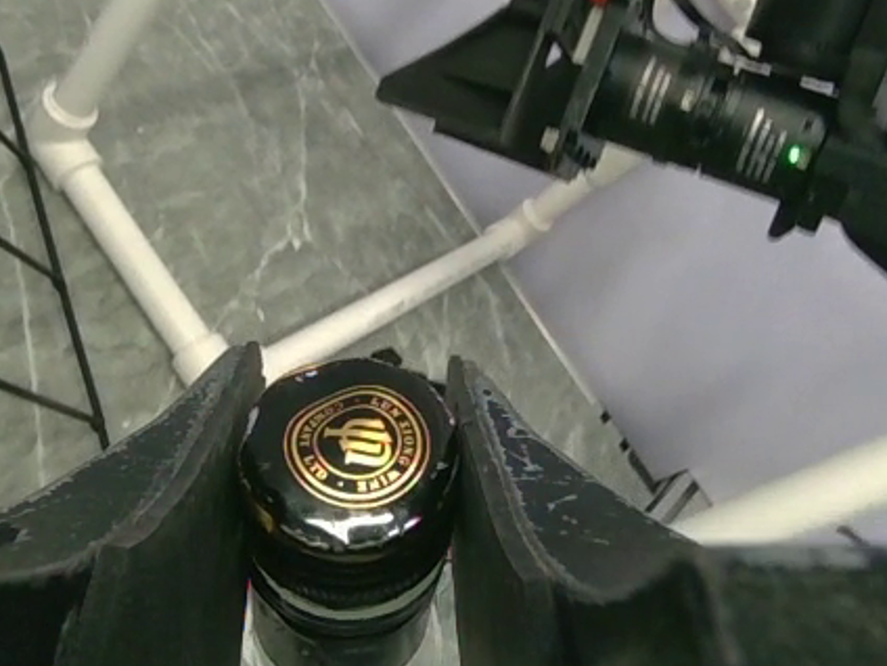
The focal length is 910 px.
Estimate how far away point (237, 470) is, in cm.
11.7
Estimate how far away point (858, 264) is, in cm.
67.1
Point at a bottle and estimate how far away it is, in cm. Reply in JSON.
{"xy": [348, 445], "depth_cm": 11.7}
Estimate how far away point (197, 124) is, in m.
0.662
